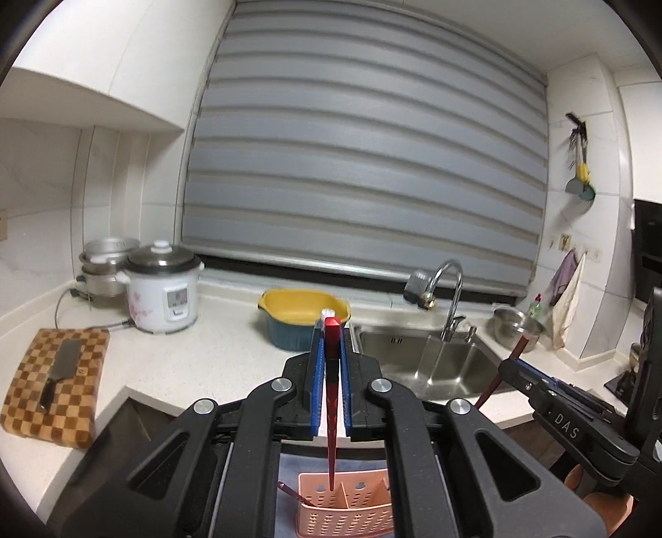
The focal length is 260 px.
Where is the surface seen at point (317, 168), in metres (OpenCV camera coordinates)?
(-0.053, -0.370, 0.887)

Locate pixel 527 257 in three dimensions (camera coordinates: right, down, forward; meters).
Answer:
(0.997, -0.058, 1.012)

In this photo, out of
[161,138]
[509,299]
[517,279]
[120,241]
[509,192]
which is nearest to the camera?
[120,241]

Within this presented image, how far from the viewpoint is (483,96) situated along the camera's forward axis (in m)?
0.815

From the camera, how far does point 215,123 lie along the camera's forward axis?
818 mm

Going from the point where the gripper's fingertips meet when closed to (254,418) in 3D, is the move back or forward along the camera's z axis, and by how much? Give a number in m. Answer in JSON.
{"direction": "back", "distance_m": 0.073}

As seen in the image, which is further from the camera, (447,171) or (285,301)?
(447,171)

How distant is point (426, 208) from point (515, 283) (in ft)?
2.110

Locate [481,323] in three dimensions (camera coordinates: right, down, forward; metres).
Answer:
(0.698, 0.255, 1.020)

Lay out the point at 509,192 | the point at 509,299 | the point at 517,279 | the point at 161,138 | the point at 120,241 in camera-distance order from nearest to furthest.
the point at 120,241 < the point at 161,138 < the point at 509,192 < the point at 517,279 < the point at 509,299

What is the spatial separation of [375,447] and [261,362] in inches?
14.05

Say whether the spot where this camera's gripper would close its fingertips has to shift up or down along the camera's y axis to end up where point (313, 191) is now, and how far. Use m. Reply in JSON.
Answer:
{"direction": "up", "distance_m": 0.318}

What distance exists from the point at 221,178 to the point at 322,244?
475 mm

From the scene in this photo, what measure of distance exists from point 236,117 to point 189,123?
0.201 metres

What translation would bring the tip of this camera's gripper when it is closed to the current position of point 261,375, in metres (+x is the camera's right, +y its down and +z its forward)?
(-0.170, 0.227, 0.436)

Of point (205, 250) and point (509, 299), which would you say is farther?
point (509, 299)

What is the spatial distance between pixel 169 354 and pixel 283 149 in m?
0.780

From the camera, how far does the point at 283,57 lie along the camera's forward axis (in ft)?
2.491

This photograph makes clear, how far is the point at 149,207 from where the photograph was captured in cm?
84.7

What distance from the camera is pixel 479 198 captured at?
3.066 feet

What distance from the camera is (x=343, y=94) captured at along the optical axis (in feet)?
2.677

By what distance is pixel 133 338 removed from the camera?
21.70 inches

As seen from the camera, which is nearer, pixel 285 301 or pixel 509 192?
pixel 285 301

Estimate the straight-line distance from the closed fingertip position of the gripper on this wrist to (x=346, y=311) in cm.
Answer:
64.5

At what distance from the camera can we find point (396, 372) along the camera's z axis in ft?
3.126

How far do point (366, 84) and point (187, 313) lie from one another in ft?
3.396

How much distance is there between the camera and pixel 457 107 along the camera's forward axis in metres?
0.832
